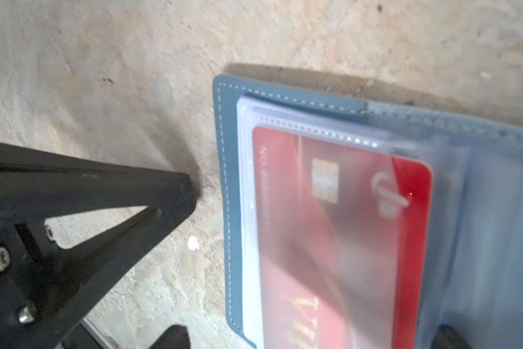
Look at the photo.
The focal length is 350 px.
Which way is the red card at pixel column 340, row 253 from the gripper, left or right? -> right
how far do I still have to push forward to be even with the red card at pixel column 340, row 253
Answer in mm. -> 13
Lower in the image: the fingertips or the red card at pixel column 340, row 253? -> the fingertips
